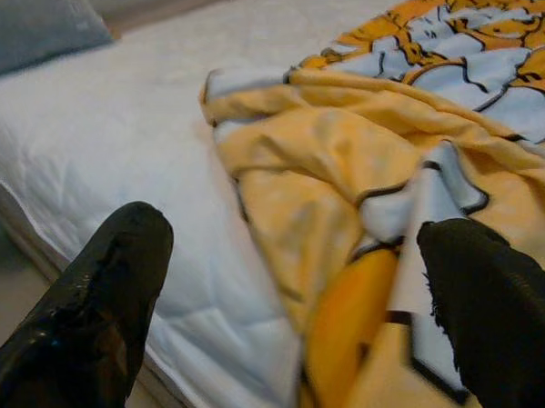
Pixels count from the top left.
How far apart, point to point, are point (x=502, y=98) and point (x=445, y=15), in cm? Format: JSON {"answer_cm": 43.1}
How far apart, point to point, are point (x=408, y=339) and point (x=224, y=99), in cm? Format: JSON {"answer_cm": 30.5}
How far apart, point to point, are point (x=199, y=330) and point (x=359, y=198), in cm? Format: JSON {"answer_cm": 18.2}
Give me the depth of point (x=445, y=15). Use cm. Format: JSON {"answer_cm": 73.1}
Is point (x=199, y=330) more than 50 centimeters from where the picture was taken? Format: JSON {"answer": false}
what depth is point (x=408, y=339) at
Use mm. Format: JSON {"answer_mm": 168}
